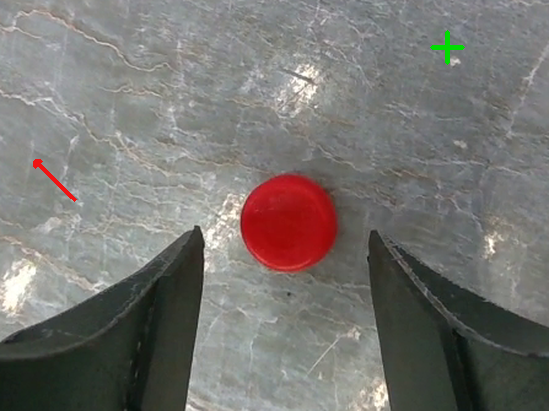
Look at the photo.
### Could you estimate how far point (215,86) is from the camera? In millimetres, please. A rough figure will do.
Approximately 170 mm

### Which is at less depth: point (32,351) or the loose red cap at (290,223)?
Point (32,351)

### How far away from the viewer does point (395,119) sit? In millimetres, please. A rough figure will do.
Approximately 153 mm

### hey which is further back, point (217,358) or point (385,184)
Point (217,358)

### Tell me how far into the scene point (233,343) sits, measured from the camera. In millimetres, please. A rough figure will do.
Approximately 181 mm

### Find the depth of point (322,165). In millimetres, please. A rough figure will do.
Approximately 162 mm

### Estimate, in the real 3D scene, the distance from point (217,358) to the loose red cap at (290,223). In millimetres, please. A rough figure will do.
Approximately 63 mm

